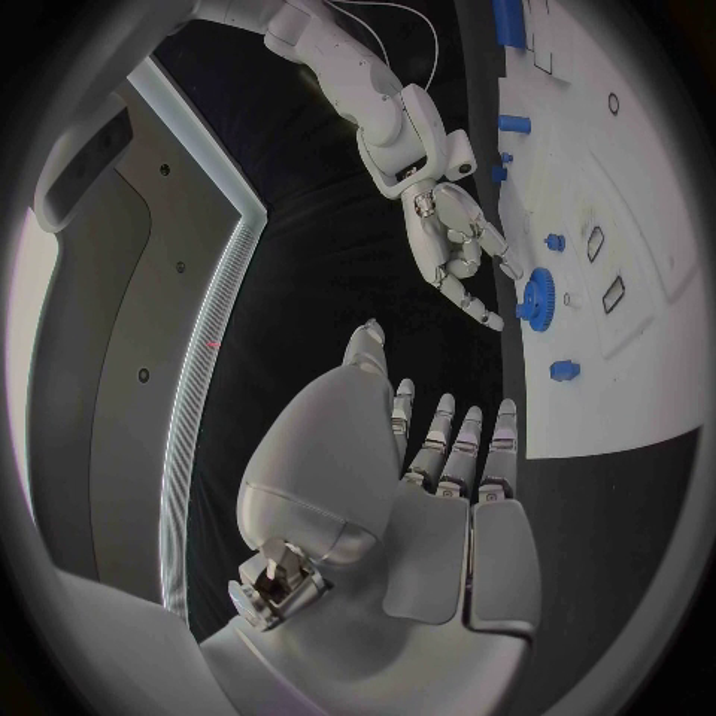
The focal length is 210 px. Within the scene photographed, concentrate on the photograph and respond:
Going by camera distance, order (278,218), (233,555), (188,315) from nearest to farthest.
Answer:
(233,555) → (188,315) → (278,218)

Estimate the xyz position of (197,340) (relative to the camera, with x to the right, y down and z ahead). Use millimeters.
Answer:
(-1133, -103, 1127)

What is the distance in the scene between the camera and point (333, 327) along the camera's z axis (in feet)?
2.720

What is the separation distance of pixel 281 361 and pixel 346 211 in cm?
75.2

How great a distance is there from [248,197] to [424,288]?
5.354 ft

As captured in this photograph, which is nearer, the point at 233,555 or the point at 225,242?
the point at 233,555

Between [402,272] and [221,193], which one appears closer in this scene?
[402,272]

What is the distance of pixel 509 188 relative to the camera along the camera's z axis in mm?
224

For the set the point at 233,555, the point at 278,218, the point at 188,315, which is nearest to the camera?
the point at 233,555

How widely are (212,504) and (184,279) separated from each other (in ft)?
3.923

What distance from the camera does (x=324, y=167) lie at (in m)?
1.153

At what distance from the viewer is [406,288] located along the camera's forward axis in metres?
0.735

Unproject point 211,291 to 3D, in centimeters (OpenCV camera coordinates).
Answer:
(-110.7, -39.9, 121.6)

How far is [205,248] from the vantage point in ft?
3.833

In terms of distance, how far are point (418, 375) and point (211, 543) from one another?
1334mm

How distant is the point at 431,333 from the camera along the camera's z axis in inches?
25.28

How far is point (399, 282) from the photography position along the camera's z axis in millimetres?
754

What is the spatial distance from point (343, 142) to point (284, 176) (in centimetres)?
56.0

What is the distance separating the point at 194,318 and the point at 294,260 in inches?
32.22

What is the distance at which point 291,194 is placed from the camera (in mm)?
1366

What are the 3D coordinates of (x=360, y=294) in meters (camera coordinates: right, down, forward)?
(-0.008, -0.214, 0.819)

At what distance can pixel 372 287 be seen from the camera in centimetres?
80.4
